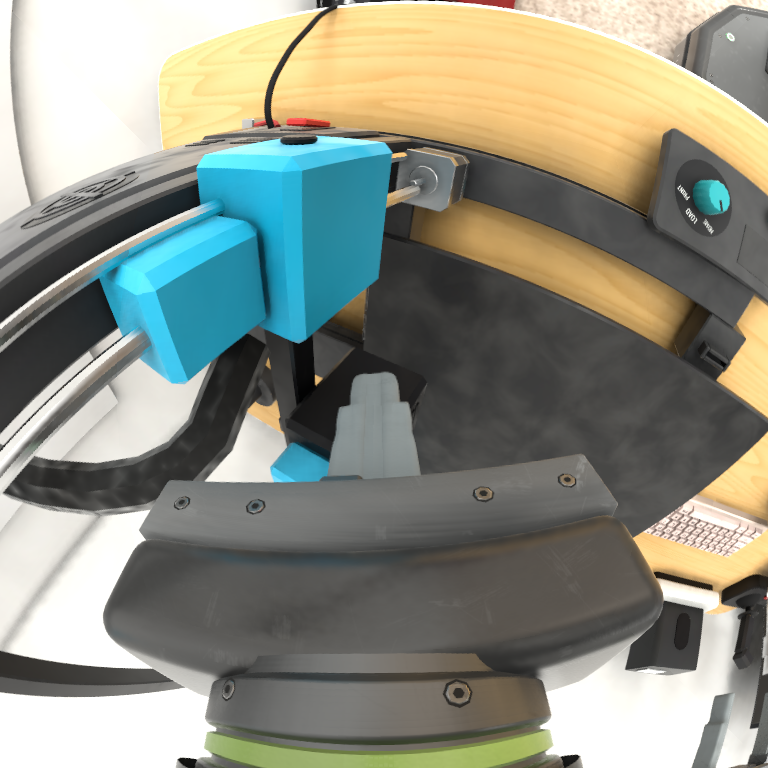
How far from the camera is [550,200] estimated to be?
0.210 meters

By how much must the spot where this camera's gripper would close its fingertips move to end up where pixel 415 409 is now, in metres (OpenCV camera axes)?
(0.024, 0.013, 0.052)

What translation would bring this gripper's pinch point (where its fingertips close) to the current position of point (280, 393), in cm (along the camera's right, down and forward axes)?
(-6.0, 0.2, 4.0)

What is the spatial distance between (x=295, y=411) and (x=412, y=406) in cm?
6.9

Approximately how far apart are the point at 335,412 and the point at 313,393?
1.9 cm

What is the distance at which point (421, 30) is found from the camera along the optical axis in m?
0.182

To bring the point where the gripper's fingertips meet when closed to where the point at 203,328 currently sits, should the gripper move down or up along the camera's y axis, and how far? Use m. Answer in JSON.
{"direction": "up", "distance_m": 0.020}

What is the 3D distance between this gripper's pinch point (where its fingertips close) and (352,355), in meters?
0.066

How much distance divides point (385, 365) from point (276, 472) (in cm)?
9.6

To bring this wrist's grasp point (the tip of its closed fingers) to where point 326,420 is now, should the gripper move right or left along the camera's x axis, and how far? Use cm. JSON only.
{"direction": "left", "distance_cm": 2.8}

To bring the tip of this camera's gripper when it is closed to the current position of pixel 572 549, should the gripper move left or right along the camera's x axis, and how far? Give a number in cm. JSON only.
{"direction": "right", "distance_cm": 3.9}

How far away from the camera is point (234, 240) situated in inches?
3.41

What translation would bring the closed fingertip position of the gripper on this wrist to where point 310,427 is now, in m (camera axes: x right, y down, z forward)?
(-0.036, 0.020, 0.017)

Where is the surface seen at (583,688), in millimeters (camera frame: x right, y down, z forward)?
(436, 665, 435)

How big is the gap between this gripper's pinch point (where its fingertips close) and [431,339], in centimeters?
14.5

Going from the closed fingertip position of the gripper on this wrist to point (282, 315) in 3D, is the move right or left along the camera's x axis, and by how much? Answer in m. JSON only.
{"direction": "left", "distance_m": 0.032}

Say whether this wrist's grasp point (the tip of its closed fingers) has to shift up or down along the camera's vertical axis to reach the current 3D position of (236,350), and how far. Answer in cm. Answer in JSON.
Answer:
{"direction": "up", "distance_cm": 1.8}

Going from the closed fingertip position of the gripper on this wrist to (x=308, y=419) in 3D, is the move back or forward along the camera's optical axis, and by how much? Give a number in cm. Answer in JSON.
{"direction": "forward", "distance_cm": 2.0}

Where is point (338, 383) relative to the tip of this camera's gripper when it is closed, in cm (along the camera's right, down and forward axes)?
(-2.4, -0.4, 4.1)

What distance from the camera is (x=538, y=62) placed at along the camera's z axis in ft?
0.544
